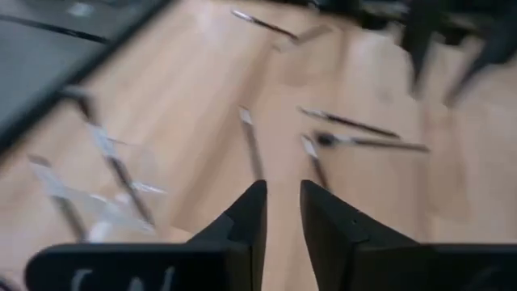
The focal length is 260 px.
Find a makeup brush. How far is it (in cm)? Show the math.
Position in the image: (327, 138)
Edges: (316, 138), (426, 152)
Size in pixels = √((426 - 316)² + (152 - 138)²) = 111 px
Physical size ≈ 14.8 cm
Distance = focal length × physical size / size in pixels = 260 × 14.8 / 111 = 34.7 cm
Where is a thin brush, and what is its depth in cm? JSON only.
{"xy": [317, 113], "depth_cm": 38.9}
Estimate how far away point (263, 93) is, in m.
0.413
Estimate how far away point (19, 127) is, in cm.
35.1
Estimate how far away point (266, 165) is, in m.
0.333
